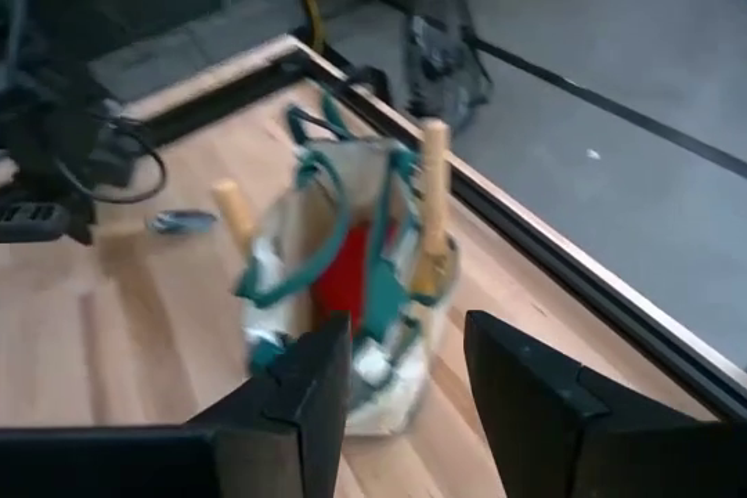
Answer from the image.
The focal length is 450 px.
how far sideways is the upright wooden handle at (435, 179) from the tool tip
I need it in inches.
right: 1.2
How far to the left or right of where the gripper is pointing is the red cloth at (347, 277), in inches?
left: 1.2
So how far away from us is the upright wooden handle at (435, 179) in this picture, in inches? Number only.
11.7
Along the approach vector, what's the offset from the TCP to the red cloth at (347, 277), in inches? Number only.
9.3
